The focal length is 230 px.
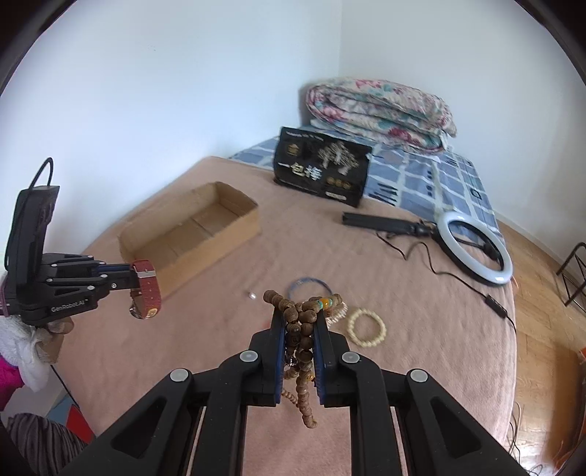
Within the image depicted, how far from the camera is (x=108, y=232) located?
44.3 centimetres

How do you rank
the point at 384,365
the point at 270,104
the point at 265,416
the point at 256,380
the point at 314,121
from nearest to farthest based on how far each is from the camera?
the point at 256,380, the point at 265,416, the point at 384,365, the point at 270,104, the point at 314,121

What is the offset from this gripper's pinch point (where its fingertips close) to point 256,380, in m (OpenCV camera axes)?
(-0.014, 0.006, -0.062)

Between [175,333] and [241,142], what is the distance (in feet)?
2.51

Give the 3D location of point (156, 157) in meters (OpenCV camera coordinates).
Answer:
(-0.402, -0.281, 0.521)

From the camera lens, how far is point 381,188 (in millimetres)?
627

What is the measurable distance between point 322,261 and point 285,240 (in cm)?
8.6

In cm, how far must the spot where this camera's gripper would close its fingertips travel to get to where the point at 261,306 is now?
21.7

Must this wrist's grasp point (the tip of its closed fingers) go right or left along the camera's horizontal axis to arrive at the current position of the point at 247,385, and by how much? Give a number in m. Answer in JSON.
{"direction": "left", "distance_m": 0.017}

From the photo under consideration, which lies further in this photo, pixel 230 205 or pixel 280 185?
pixel 280 185

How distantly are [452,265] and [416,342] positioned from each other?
0.22 metres

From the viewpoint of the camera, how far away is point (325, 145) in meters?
0.48

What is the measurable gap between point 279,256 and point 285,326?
0.998 ft

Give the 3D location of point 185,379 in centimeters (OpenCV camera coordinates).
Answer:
(-3.6, 4.2, 6.0)

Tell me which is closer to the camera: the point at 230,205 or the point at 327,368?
the point at 327,368

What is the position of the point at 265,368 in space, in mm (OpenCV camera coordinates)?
(-10, 40, 72)

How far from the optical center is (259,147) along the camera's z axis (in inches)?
33.01

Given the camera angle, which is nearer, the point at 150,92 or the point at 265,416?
the point at 265,416

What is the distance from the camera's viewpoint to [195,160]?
2.146 ft

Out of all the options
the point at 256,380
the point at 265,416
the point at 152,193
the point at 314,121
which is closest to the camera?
the point at 256,380

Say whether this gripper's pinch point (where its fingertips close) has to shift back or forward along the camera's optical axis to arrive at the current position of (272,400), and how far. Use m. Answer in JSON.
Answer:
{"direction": "back", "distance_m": 0.067}

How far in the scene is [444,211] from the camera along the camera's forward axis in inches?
22.15

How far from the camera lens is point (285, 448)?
19.4 centimetres

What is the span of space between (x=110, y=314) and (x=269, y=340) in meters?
0.40

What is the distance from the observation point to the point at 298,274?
15.00 inches

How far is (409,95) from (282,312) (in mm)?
1087

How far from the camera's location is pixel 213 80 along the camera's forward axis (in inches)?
21.11
